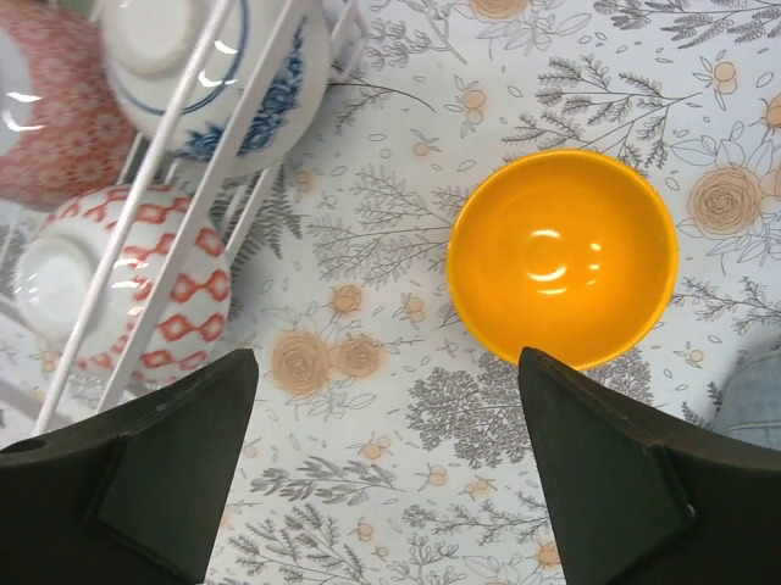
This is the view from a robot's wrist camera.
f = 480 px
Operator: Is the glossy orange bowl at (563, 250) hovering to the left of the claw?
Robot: no
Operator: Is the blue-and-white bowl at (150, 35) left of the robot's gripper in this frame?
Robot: yes
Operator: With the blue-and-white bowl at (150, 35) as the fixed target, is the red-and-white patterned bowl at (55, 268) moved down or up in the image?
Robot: up
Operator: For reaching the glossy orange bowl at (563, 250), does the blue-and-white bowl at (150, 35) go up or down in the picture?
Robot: down
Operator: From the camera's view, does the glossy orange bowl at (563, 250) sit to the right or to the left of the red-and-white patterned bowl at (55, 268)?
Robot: right
